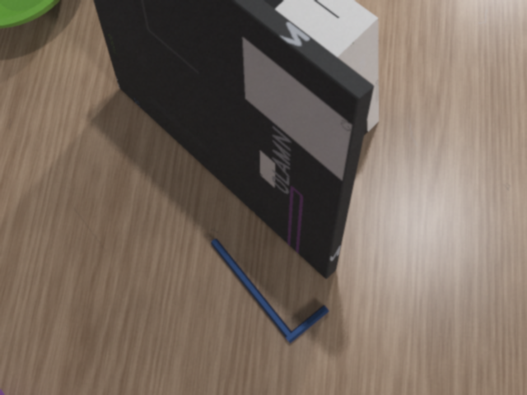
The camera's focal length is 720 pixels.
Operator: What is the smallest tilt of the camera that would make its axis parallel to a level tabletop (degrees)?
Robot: 67 degrees
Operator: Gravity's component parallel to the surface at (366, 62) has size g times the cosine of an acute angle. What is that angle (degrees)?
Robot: 0 degrees
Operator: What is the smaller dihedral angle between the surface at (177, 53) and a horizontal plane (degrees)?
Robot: 79 degrees
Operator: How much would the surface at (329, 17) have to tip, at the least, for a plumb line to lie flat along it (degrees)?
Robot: 90 degrees
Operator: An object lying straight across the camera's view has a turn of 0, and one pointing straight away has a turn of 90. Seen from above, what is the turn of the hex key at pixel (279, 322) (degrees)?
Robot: 52 degrees
